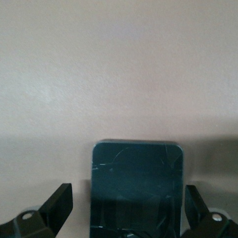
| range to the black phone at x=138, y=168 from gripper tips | 2 centimetres |
